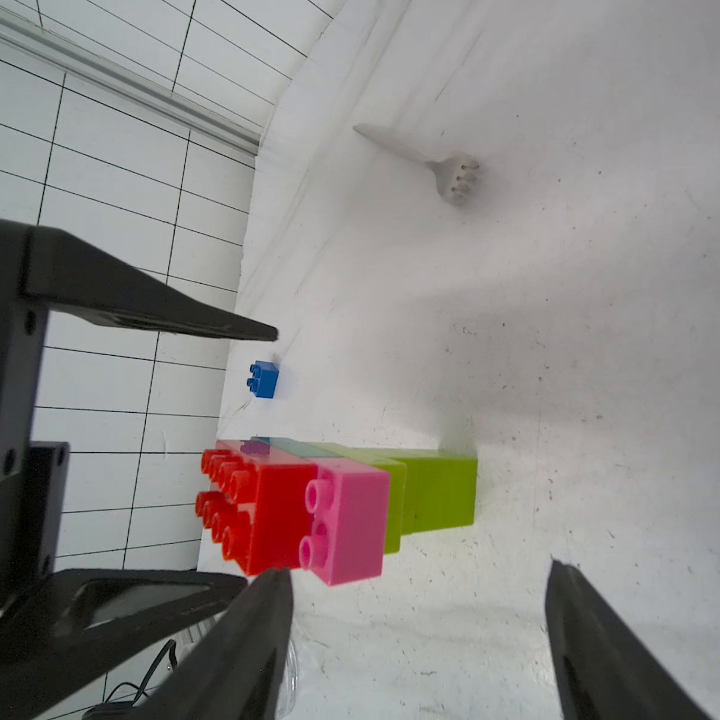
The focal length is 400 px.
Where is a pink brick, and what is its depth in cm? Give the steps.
Pixel: (341, 551)
Edge pixels: (314, 519), (385, 527)
Apparent span = √((385 − 314)² + (527 − 519)²) = 71 px
Real span ≈ 2.3 cm
Depth = focal length × real span ÷ apparent span = 400 × 2.3 ÷ 71 = 13.0 cm
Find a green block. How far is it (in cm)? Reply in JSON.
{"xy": [440, 473], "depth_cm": 19.1}
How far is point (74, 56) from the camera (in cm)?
58.0
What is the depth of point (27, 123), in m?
0.566
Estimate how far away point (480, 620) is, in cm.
19.2
